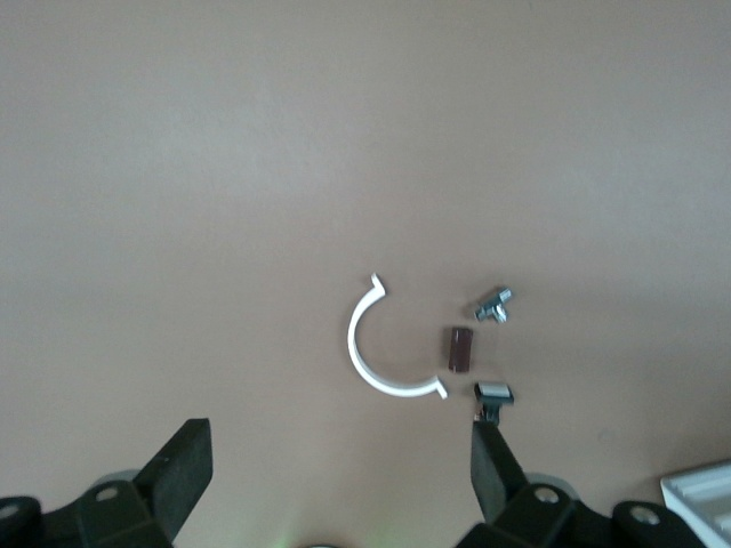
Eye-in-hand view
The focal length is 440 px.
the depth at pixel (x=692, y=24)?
Approx. 0.557 m.
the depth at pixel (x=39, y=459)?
Approx. 0.694 m.
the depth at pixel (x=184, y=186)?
Approx. 0.615 m.
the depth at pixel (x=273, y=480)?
Approx. 0.685 m.
